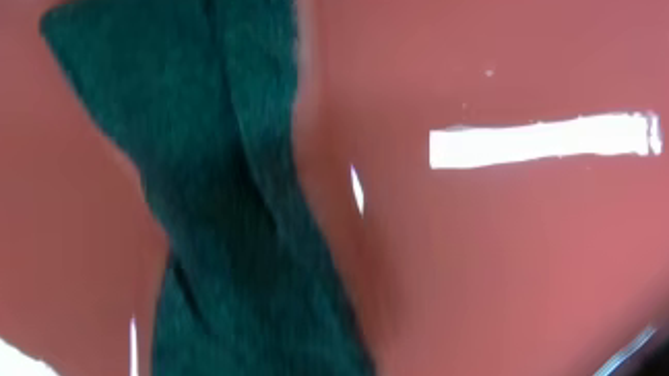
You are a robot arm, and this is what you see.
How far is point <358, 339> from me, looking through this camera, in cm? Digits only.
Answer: 13.6
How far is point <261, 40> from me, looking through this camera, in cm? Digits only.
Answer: 11.8
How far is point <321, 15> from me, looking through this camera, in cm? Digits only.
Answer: 14.2
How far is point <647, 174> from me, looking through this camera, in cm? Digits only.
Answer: 15.4
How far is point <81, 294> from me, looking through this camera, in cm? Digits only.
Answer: 15.2
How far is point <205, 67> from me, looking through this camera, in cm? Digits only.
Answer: 11.8
